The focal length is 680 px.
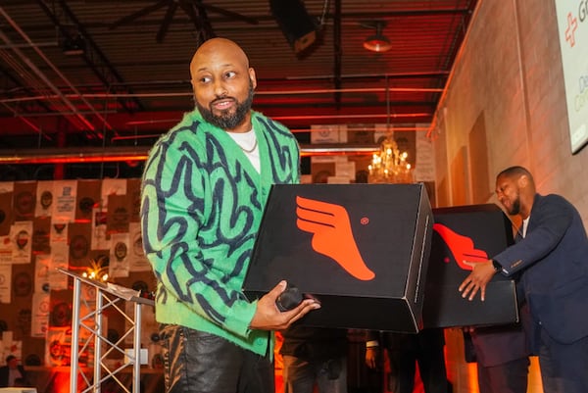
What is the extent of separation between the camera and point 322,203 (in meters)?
1.41

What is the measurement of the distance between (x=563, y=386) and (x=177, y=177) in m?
2.45

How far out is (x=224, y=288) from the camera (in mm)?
1378

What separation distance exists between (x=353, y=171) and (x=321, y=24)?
11.6ft

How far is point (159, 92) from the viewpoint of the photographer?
10914 mm

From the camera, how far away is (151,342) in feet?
33.5

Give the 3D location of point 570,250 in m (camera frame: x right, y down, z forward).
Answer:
(1.36, 0.27, 3.33)

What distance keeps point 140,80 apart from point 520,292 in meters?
8.18

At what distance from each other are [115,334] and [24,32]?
4.80 metres

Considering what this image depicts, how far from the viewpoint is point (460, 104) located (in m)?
8.39

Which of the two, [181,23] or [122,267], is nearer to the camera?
[181,23]

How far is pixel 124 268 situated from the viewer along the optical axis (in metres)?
10.9

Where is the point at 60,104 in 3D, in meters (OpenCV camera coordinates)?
(-3.72, -1.47, 10.78)

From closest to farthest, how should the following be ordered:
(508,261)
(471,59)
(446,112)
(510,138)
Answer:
(508,261) → (510,138) → (471,59) → (446,112)

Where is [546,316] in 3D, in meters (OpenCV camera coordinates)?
(1.21, 0.57, 3.24)

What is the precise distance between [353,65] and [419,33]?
127 centimetres

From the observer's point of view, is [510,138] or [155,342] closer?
[510,138]

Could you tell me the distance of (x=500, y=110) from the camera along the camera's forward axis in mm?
6121

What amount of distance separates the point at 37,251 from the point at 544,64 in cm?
909

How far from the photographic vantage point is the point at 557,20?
416 centimetres

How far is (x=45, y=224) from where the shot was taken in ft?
37.0

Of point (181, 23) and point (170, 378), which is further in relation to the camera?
point (181, 23)

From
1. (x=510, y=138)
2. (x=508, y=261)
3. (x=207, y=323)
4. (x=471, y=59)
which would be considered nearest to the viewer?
(x=207, y=323)
